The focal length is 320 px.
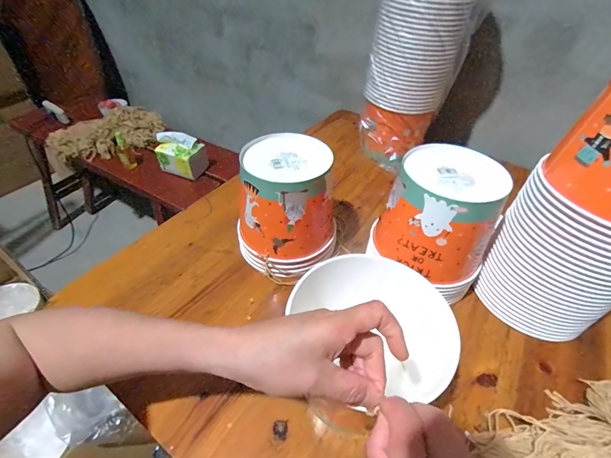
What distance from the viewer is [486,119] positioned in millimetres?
797

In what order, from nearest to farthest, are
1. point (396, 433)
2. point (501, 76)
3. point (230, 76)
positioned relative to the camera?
point (396, 433) → point (501, 76) → point (230, 76)

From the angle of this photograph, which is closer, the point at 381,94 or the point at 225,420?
the point at 225,420

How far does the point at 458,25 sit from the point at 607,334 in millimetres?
536

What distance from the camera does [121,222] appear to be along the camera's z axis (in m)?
1.621

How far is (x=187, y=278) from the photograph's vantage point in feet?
1.663

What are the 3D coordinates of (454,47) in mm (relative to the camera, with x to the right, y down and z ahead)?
(269, -329, 582)

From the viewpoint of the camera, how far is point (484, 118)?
799 millimetres

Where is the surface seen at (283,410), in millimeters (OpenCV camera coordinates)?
(-25, 211, 375)

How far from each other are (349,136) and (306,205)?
47.5 cm

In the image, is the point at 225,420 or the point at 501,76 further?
the point at 501,76

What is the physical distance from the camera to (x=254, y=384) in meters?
0.224

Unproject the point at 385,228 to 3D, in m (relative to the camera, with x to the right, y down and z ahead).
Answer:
(0.112, 0.000, 0.451)

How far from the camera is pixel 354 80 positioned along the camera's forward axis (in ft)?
3.624

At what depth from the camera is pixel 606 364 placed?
42.2 cm

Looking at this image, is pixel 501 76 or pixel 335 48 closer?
pixel 501 76

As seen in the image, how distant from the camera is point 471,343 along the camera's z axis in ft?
1.436

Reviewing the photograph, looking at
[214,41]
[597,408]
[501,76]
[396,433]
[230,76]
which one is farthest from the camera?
[230,76]

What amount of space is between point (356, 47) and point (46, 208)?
1.636 metres

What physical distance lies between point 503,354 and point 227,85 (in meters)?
1.154

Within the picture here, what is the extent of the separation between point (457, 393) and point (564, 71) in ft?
2.314

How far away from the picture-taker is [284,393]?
0.222 m

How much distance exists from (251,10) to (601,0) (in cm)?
79.8
